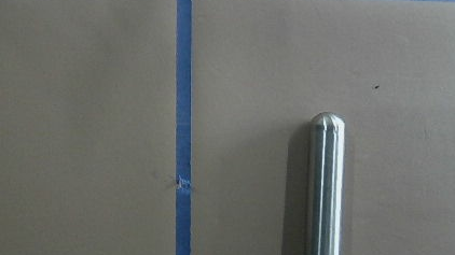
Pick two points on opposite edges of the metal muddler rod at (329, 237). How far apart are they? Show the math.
Actual size ≈ 2.1 cm
Opposite edges: (310, 237), (340, 238)
Size in pixels = √((340 − 310)² + (238 − 237)²) = 30 px
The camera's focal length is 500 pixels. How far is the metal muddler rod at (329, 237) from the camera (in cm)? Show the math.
Distance from the camera = focal length × actual size ÷ size in pixels = 500 × 2.1 ÷ 30 = 35.0 cm
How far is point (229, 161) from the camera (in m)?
0.34
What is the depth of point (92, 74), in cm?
32.7
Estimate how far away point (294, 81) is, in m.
0.35
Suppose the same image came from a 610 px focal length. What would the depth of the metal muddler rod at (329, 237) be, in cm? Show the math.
Distance from the camera = focal length × actual size ÷ size in pixels = 610 × 2.1 ÷ 30 = 42.7 cm
